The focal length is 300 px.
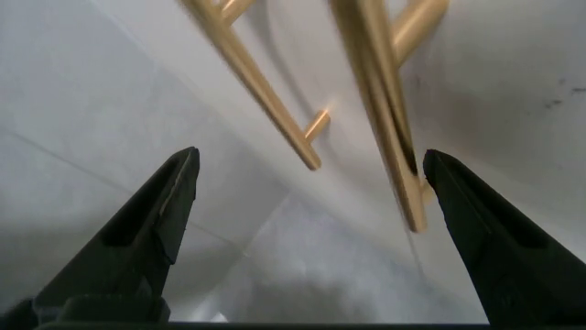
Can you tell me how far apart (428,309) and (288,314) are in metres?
0.327

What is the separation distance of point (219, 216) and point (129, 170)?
0.253 metres

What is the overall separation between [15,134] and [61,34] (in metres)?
0.167

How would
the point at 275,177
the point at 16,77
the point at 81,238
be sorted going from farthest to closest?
the point at 275,177
the point at 81,238
the point at 16,77

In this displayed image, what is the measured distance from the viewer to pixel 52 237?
0.566 m

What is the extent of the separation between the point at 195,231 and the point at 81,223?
23.7 centimetres

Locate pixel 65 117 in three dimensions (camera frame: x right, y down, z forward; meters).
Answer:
(-0.364, -0.075, 0.473)

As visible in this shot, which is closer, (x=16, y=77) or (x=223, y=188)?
(x=16, y=77)

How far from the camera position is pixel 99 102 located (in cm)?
49.0

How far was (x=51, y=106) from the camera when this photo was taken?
1.494 feet

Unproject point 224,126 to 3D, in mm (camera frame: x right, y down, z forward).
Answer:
(-148, -82, 651)

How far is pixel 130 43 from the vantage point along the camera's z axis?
0.478 metres

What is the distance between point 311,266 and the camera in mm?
768

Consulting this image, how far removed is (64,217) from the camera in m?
0.554

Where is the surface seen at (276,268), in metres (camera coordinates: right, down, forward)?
(-0.043, 0.282, 0.814)

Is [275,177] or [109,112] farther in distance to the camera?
[275,177]

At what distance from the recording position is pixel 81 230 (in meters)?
0.586

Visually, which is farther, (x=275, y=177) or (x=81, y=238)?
(x=275, y=177)

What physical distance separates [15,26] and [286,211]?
2.209ft

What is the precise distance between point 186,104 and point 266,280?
0.512 metres

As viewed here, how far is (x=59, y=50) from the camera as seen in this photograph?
16.94 inches

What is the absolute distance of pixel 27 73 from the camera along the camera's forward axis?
42.2 cm

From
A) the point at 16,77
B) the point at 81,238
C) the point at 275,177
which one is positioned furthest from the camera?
the point at 275,177
